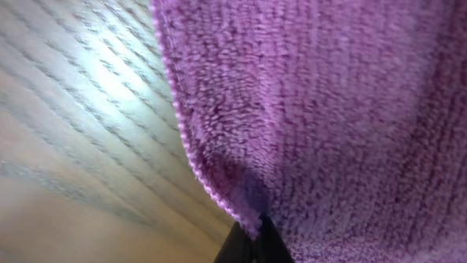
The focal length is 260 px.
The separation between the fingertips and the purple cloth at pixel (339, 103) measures 5.7 cm.
